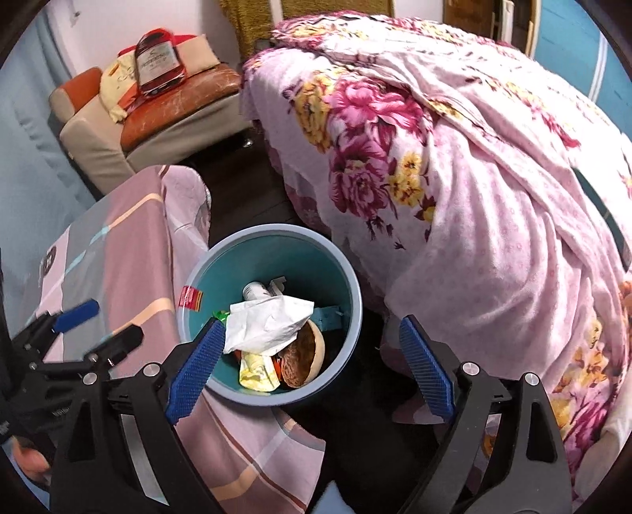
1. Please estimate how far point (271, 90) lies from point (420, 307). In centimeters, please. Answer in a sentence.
Measured in 3D, the distance from point (271, 90) to point (420, 307) is 45.5 centimeters.
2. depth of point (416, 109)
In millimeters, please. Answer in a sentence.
The camera sees point (416, 109) at a depth of 227 millimeters.
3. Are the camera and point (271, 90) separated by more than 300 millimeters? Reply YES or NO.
YES
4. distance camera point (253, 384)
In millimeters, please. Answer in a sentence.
Seen from the camera, point (253, 384) lies at a depth of 274 millimeters.
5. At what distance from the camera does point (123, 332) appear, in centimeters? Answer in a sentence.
Relative to the camera, point (123, 332) sits at a depth of 12.3 centimeters.
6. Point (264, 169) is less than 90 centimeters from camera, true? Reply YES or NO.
NO
